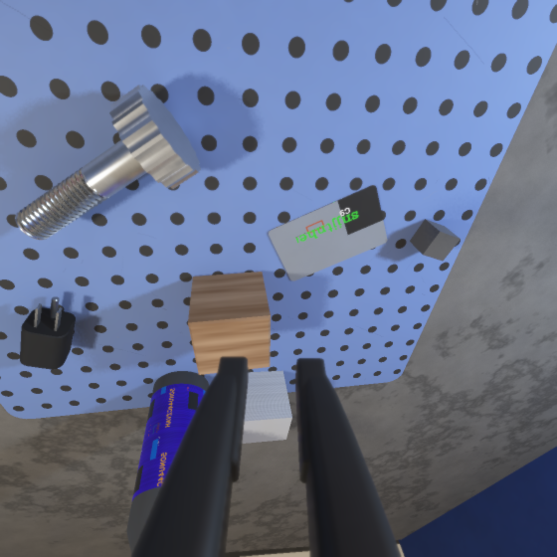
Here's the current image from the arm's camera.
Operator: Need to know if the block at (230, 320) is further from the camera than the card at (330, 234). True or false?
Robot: False.
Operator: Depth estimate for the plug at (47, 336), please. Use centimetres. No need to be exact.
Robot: 23 centimetres.
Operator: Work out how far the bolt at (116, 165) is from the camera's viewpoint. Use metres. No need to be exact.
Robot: 0.16 metres.
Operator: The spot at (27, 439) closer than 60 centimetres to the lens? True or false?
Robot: True.
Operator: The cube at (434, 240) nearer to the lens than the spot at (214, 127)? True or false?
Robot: False.
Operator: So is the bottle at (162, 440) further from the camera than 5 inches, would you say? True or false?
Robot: True.
